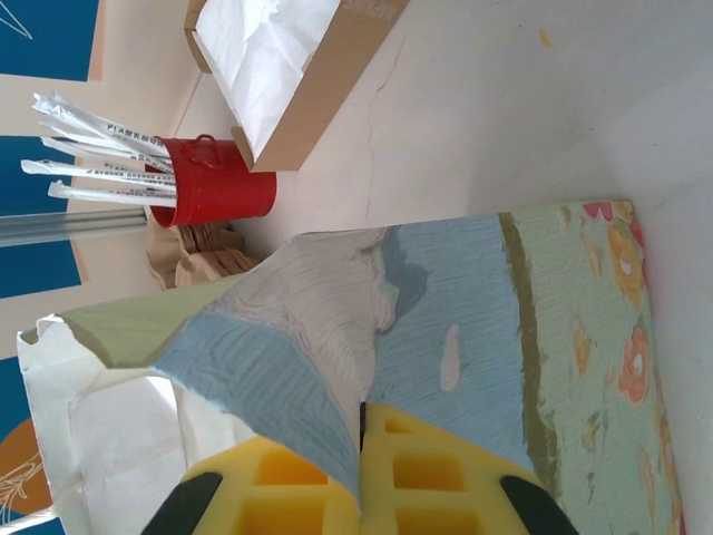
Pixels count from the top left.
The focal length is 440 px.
### Give me the depth of the point at (631, 97). (Unit: cm)
about 22.9 cm

### Distance from camera: which is greater, the point at (178, 119) or the point at (259, 307)?
the point at (178, 119)

### How far back from the lens is the point at (387, 191), in cm?
about 37.2 cm

